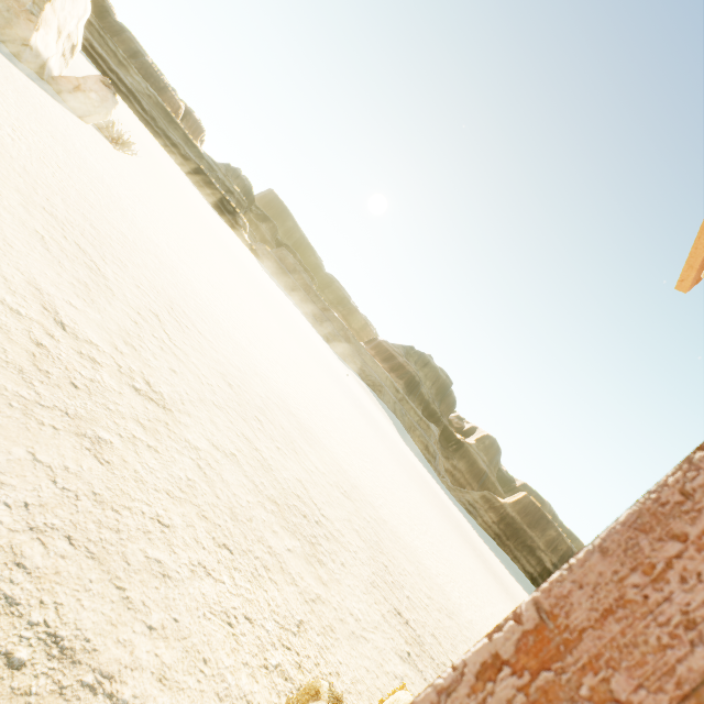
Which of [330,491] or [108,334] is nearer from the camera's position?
[108,334]

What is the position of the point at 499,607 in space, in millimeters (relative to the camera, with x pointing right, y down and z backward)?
(7040, 12170, -16750)

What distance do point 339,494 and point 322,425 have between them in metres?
4.01

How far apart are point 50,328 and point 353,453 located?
1036cm

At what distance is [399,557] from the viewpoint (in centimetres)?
804

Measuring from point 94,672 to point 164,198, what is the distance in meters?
21.0

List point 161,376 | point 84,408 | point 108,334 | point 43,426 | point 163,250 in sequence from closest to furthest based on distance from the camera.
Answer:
point 43,426
point 84,408
point 108,334
point 161,376
point 163,250

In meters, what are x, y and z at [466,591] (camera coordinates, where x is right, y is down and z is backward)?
(4.02, 8.37, -12.32)

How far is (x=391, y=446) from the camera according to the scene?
32.0 meters

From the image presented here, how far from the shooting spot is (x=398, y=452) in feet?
114

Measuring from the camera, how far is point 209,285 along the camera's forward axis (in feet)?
38.8

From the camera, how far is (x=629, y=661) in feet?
1.21

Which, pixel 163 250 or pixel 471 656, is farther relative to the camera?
pixel 163 250

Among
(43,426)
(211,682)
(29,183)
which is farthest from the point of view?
(29,183)

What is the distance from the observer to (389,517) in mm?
10133

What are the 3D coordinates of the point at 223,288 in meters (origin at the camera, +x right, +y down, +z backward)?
(-5.07, -2.50, -13.93)

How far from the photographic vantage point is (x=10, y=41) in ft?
36.0

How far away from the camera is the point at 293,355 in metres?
17.6

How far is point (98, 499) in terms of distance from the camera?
8.06 feet

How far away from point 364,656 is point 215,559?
2.27 meters

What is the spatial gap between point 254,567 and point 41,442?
6.95ft

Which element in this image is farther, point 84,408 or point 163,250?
point 163,250

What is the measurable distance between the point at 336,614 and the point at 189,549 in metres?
2.15
